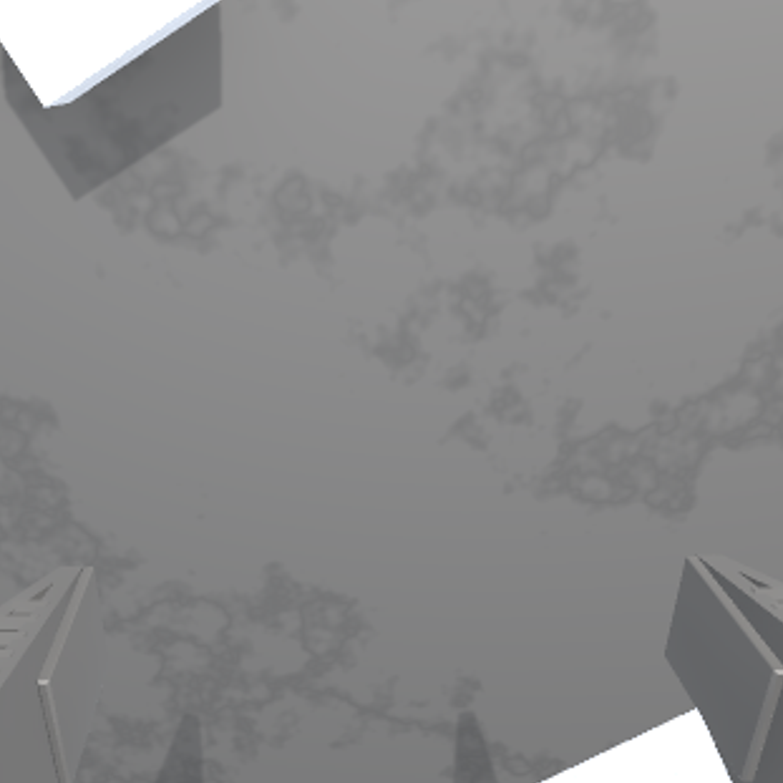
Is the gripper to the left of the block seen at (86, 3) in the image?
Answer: no
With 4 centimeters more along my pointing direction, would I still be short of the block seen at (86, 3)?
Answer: yes
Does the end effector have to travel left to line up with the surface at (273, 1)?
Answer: yes
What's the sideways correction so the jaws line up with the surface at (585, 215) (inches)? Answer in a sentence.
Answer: The left/right gap between the gripper fingers and the surface at (585, 215) measures 2.3 inches right.
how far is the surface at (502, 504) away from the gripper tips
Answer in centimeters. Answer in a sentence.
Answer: The surface at (502, 504) is located 13.3 centimeters from the end effector's fingertips.
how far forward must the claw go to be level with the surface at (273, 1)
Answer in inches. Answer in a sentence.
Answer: Along the tool axis, the surface at (273, 1) sits beyond the tool tip by 4.5 inches.
